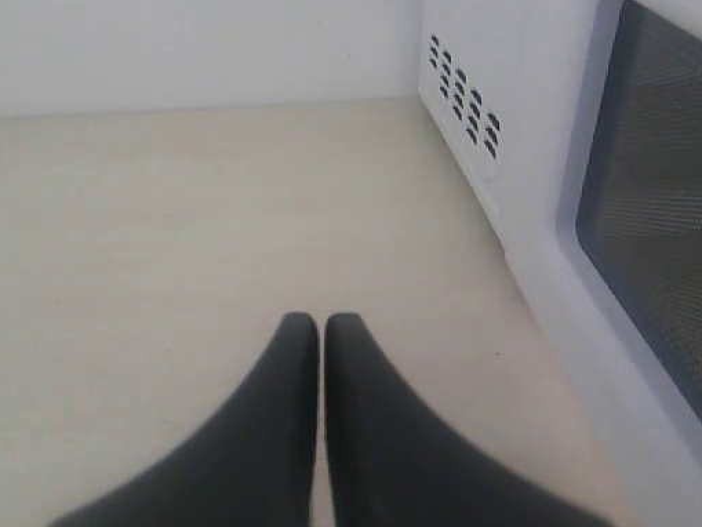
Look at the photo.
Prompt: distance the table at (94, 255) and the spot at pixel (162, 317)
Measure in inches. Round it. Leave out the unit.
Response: 3

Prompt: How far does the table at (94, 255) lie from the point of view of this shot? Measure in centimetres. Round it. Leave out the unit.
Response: 46

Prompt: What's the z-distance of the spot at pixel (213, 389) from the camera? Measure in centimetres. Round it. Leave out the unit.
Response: 36

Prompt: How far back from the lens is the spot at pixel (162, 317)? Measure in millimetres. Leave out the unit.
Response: 406

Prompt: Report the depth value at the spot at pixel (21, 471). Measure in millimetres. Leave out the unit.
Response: 322

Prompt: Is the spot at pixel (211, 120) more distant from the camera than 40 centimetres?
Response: yep

